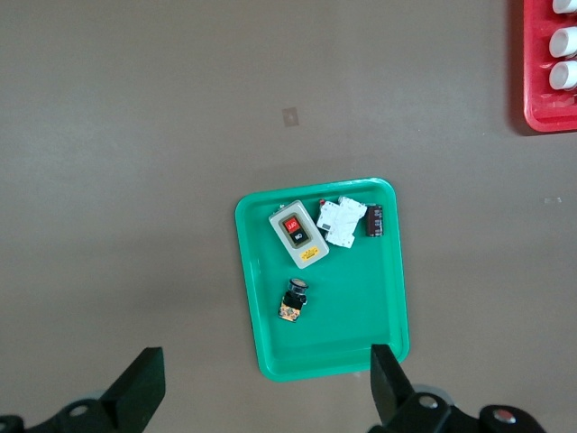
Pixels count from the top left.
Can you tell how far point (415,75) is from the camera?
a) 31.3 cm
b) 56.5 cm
b) 56.5 cm
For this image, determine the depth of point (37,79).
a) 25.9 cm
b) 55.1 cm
b) 55.1 cm
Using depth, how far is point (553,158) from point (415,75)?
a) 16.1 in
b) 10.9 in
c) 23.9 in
b) 10.9 in
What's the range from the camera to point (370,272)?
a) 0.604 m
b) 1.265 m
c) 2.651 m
a) 0.604 m
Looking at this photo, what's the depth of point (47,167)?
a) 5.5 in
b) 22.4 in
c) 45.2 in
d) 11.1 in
b) 22.4 in
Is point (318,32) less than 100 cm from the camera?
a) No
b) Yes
b) Yes
